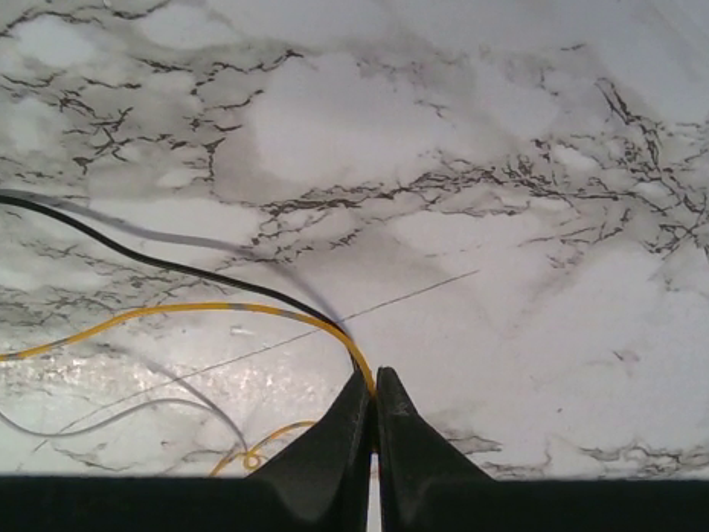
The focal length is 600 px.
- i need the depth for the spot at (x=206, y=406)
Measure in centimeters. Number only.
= 23.7
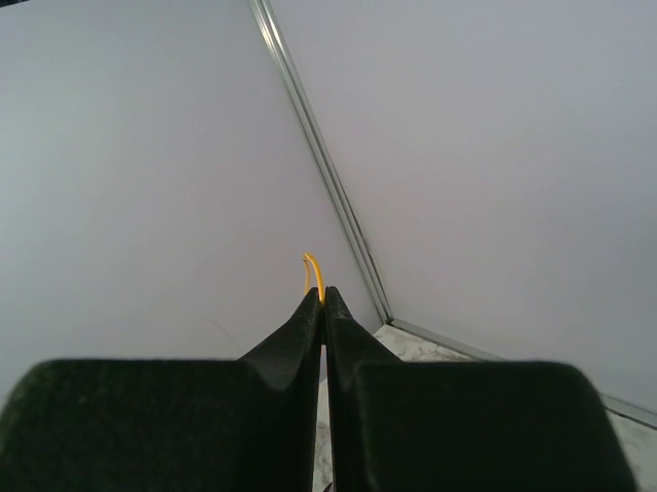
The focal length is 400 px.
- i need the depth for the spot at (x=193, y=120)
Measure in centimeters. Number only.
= 77.8
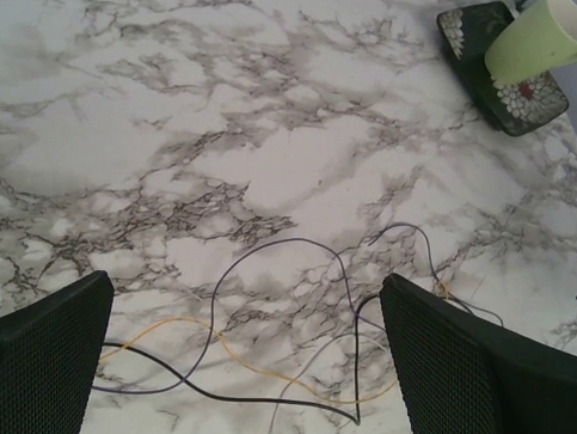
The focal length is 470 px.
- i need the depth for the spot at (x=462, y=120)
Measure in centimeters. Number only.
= 61.8
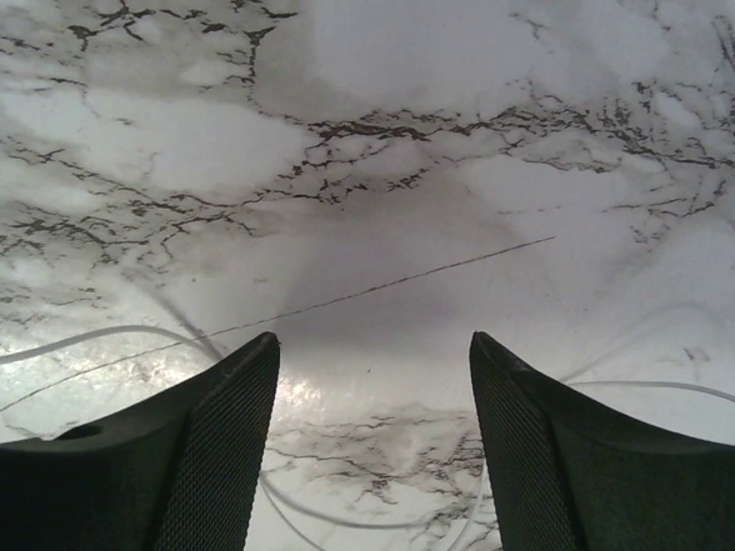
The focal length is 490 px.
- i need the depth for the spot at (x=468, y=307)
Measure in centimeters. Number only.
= 16.2
